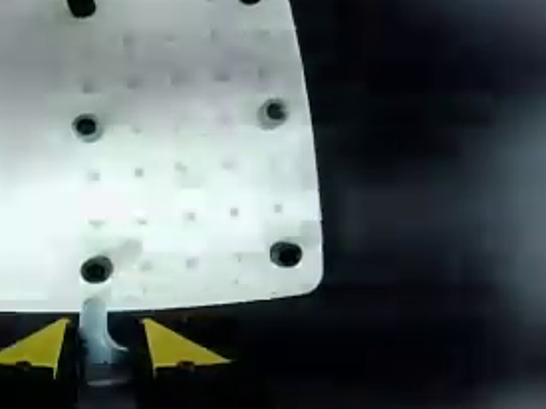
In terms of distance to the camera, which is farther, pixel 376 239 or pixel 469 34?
pixel 469 34

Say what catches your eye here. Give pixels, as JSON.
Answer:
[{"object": "earbud", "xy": [98, 322]}]

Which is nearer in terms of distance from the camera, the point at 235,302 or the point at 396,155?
the point at 235,302

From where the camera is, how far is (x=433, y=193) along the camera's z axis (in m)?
0.22

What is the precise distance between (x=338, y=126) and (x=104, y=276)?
129mm

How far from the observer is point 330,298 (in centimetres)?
20.1

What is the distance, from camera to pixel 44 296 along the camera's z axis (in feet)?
0.53

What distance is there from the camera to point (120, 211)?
17.0 cm

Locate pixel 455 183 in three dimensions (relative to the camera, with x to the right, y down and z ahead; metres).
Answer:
(0.106, -0.009, 0.223)

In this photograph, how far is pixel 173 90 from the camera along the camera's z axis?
0.578 ft

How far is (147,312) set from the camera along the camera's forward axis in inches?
6.96

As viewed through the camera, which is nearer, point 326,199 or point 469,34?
point 326,199

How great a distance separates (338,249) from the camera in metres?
0.20

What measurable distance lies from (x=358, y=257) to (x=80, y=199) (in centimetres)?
13.3

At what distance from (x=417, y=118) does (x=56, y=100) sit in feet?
0.60

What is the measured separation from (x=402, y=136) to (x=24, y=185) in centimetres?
18.6

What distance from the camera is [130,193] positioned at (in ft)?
0.56

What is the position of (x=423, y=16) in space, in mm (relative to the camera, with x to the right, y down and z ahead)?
(98, -104, 222)
